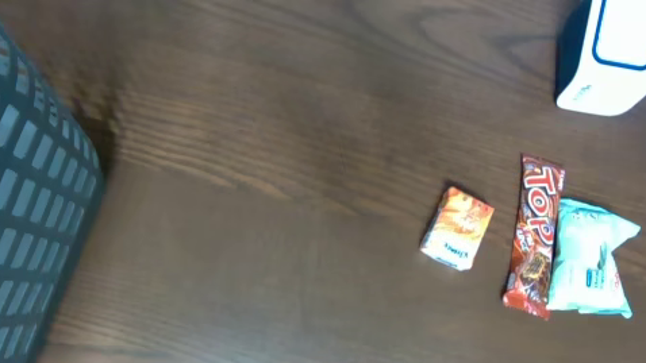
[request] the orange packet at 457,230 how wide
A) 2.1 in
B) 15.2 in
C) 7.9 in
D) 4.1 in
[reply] A)
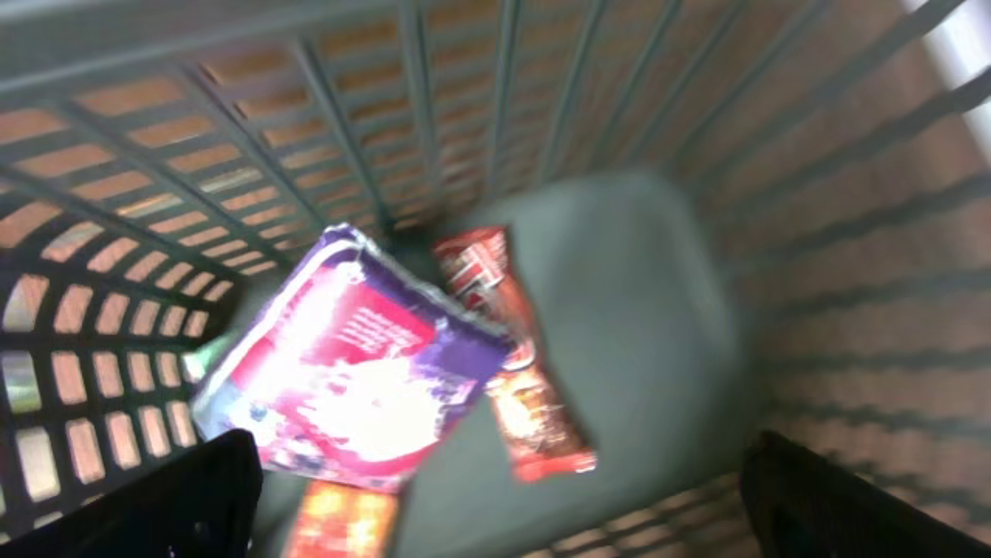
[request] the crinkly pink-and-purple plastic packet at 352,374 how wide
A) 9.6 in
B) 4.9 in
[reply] B)
